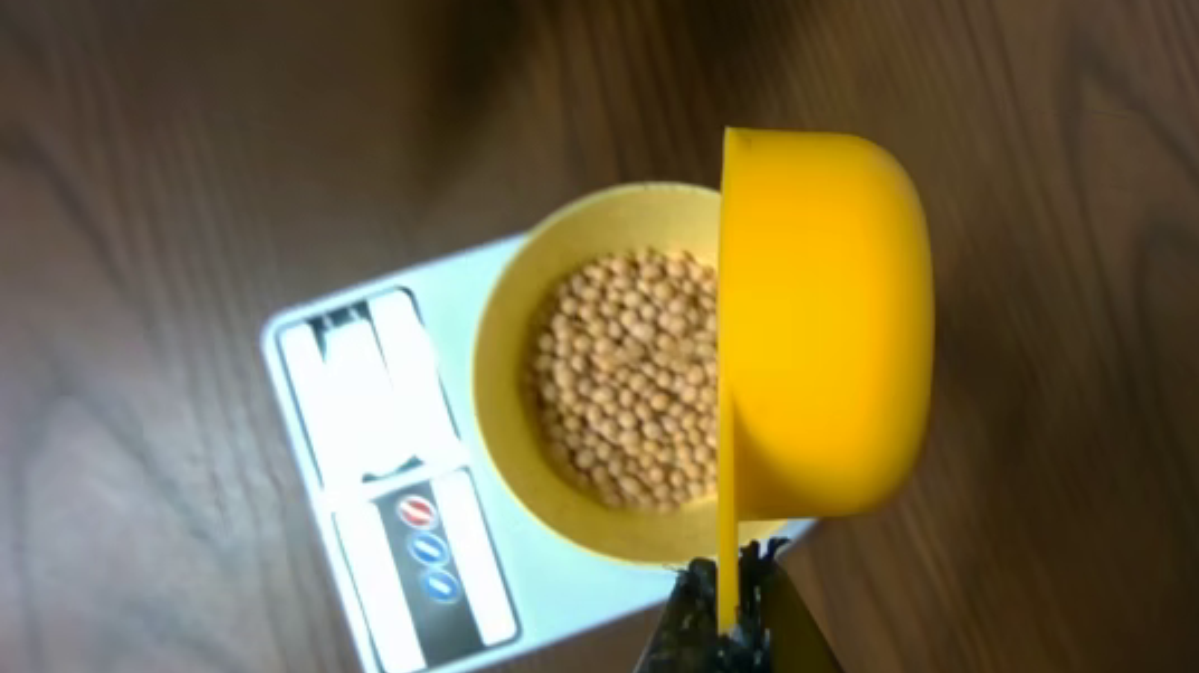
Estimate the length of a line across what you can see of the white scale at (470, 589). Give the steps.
Actual span ≈ 15.3 cm
Opposite edges: (399, 271), (529, 652)
Span in pixels = sqrt((529 - 399)^2 + (652 - 271)^2) = 403 px
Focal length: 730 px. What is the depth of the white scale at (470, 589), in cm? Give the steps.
Depth = focal length * actual span / span in pixels = 730 * 15.3 / 403 = 27.7 cm
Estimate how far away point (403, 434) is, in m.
0.274
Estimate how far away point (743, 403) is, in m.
0.089
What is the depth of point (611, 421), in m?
0.251
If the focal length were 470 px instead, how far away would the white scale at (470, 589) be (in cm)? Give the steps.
Depth = focal length * actual span / span in pixels = 470 * 15.3 / 403 = 17.8 cm
